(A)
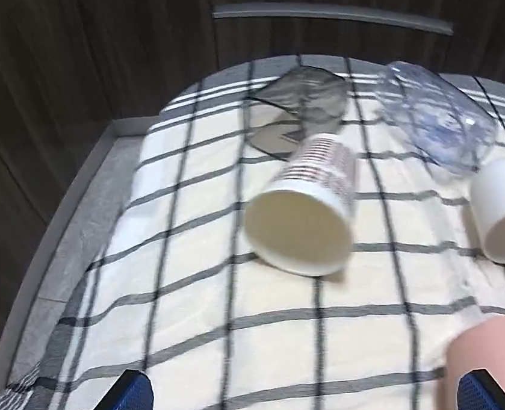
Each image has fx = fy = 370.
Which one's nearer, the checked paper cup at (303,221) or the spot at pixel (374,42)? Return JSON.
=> {"result": "checked paper cup at (303,221)"}
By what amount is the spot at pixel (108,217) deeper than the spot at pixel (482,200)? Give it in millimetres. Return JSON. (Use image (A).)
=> {"result_mm": 762}
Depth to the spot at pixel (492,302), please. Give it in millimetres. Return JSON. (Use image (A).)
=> {"result_mm": 221}
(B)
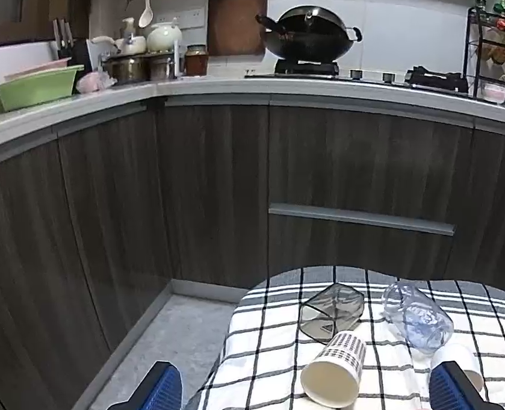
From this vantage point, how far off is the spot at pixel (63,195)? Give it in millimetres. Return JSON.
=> {"result_mm": 820}
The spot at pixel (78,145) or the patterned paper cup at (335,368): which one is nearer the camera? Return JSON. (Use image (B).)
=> {"result": "patterned paper cup at (335,368)"}
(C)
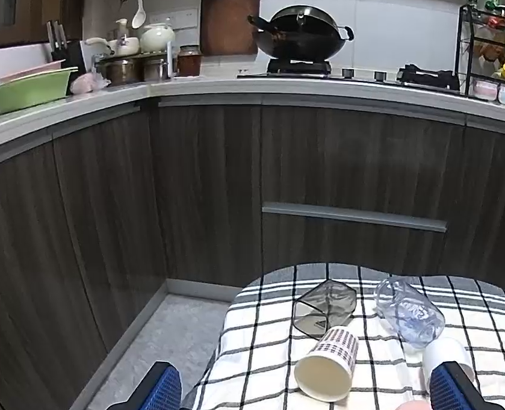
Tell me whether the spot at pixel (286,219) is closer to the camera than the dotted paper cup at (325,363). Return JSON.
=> {"result": false}
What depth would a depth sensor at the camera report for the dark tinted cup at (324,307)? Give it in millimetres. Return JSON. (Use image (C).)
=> {"result_mm": 565}
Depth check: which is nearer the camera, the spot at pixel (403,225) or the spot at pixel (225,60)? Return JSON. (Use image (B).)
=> {"result": "spot at pixel (403,225)"}
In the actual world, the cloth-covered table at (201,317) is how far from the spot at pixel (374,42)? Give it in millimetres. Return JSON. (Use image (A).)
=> {"result_mm": 846}
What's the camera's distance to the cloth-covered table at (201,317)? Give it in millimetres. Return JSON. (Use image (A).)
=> {"result_mm": 237}
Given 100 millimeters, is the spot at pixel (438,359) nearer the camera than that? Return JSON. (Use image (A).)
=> {"result": false}
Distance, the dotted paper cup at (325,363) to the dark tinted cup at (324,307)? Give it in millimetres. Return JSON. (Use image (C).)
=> {"result_mm": 170}
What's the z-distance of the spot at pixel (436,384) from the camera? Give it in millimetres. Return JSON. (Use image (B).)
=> {"result_mm": 95}
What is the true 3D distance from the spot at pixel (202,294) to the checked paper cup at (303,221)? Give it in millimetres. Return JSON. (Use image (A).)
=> {"result_mm": 88}
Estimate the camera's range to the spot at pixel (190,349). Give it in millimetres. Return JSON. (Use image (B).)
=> {"result_mm": 1181}
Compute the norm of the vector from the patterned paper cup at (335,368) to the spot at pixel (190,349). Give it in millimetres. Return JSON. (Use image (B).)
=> {"result_mm": 904}
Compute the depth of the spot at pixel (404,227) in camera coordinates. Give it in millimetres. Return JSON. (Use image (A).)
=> {"result_mm": 274}
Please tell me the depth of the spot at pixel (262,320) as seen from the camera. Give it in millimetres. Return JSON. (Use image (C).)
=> {"result_mm": 574}
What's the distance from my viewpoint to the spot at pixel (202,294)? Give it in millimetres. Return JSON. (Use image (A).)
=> {"result_mm": 249}
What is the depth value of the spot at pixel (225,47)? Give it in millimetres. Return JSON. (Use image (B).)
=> {"result_mm": 1585}
